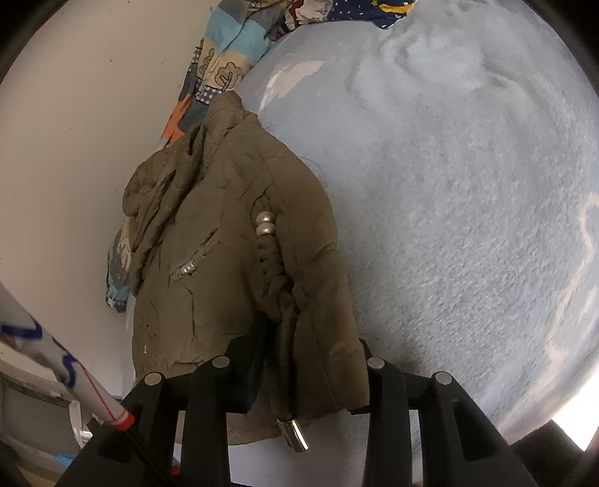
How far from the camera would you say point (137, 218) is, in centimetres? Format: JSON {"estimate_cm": 36.6}
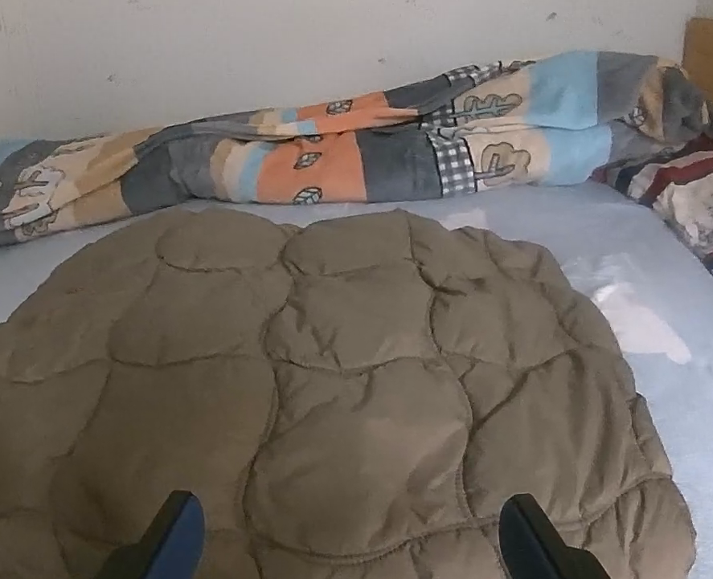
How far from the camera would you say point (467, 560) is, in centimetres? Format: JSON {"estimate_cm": 17.6}
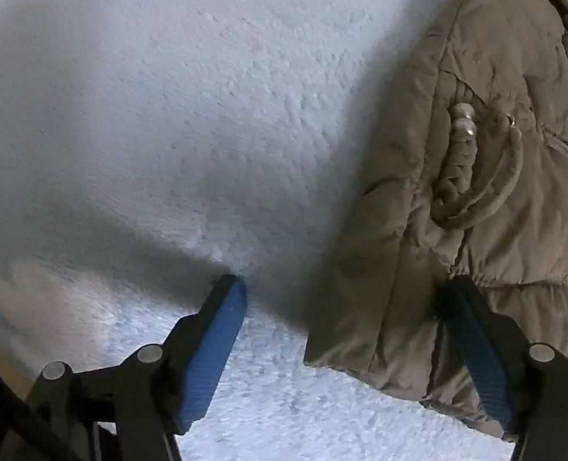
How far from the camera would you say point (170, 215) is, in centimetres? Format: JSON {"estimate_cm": 12.1}
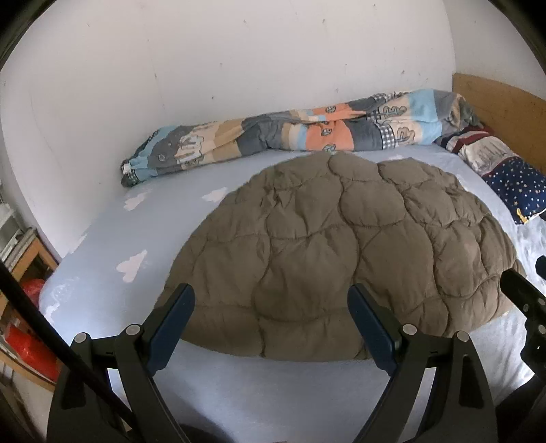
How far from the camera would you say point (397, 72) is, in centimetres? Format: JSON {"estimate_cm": 79.2}
